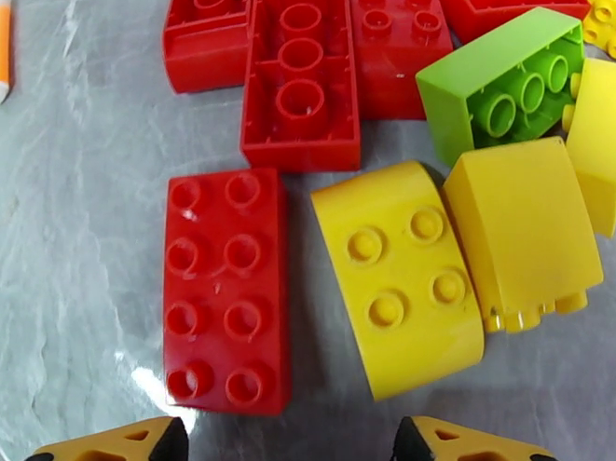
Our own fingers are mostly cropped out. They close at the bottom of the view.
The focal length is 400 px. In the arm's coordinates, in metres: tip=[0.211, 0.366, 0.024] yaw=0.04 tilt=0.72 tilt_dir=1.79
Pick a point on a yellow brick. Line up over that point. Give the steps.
Yellow brick: at (597, 124)
Spot straight below the gripper: (304, 423)
Error right in the picture ~ 0.088 m
Error up in the picture ~ 0.077 m
Picture right, in the arm's axes = (cos(yaw), sin(yaw)) = (cos(0.04), sin(0.04)) = (0.999, 0.040)
Picture up, in the arm's axes = (-sin(yaw), cos(yaw)) = (-0.040, 0.999)
Move = error right * picture right + error up * picture up = 0.088 * (0.999, 0.040) + 0.077 * (-0.040, 0.999) = (0.085, 0.080) m
Target = tip + move = (0.211, 0.366) + (0.085, 0.080) = (0.296, 0.446) m
Distance to move = sqrt(0.085**2 + 0.080**2) = 0.117 m
Lined up before moving (within 0.02 m)? 0.117 >= 0.02, so no
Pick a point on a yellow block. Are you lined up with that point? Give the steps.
Yellow block: at (411, 303)
Spot straight below the gripper: (304, 423)
Error right in the picture ~ 0.027 m
Error up in the picture ~ 0.033 m
Picture right, in the arm's axes = (cos(yaw), sin(yaw)) = (cos(0.04), sin(0.04)) = (0.999, 0.040)
Picture up, in the arm's axes = (-sin(yaw), cos(yaw)) = (-0.040, 0.999)
Move = error right * picture right + error up * picture up = 0.027 * (0.999, 0.040) + 0.033 * (-0.040, 0.999) = (0.026, 0.034) m
Target = tip + move = (0.211, 0.366) + (0.026, 0.034) = (0.237, 0.400) m
Distance to move = sqrt(0.026**2 + 0.034**2) = 0.043 m
Lined up (within 0.02 m)? 0.043 >= 0.02, so no
